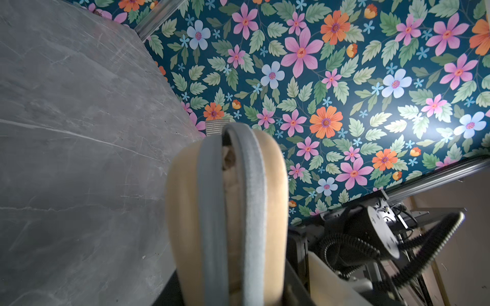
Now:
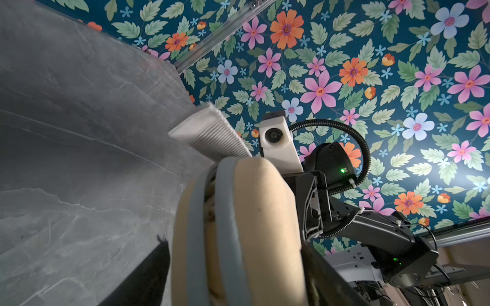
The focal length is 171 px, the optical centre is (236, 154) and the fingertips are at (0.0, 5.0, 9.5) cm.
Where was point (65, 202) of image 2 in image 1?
[10, 207]
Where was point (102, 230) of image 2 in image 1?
[67, 232]
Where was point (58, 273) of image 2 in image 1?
[16, 289]
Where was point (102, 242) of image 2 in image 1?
[70, 244]
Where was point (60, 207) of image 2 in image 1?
[3, 214]
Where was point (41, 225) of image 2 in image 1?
out of view
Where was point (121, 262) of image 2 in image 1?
[98, 261]
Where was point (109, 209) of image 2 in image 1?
[73, 206]
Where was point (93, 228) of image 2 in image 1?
[54, 231]
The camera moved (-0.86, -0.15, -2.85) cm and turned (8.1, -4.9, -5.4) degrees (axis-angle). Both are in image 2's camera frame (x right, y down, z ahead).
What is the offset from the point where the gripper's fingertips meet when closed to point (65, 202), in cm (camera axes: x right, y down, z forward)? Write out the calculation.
Same point in image 1: (10, 207)
Lens distortion: small
Corrected for the turn = (10, 207) rotated by (-8.1, 4.9, 5.4) degrees = (33, 208)
Shift in x = 33 - 65 = -32 px
Pixels from centre = 33 - 236 = -203 px
Depth = (focal length × move right - pixels from centre × move ahead) / shift = (171 × (-0.86) - (-203) × (-2.85)) / (-32) = (-147.06 - 578.55) / (-32) = -725.61 / (-32) = 22.7 cm
Right of the camera ≈ -22.7 cm
Down from the camera ≈ 6.0 cm
Offset = (right, down, depth) - fingertips = (-22.7, 6.0, 22.7) - (0.0, 5.0, 9.5) = (-22.7, 1.0, 13.2) cm
Between the fingers? no
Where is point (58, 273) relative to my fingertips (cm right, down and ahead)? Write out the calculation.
Same point in image 1: (16, 289)
Lens distortion: small
Corrected for the turn = (16, 289) rotated by (-8.1, 4.9, 5.4) degrees = (17, 293)
Shift in x = 17 - 58 = -41 px
Pixels from centre = 17 - 236 = -219 px
Depth = (focal length × move right - pixels from centre × move ahead) / shift = (171 × (-0.86) - (-219) × (-2.85)) / (-41) = (-147.06 - 624.15) / (-41) = -771.21 / (-41) = 18.8 cm
Right of the camera ≈ -19.6 cm
Down from the camera ≈ 12.4 cm
Offset = (right, down, depth) - fingertips = (-19.6, 12.4, 18.8) - (0.0, 5.0, 9.5) = (-19.6, 7.4, 9.3) cm
Between the fingers? no
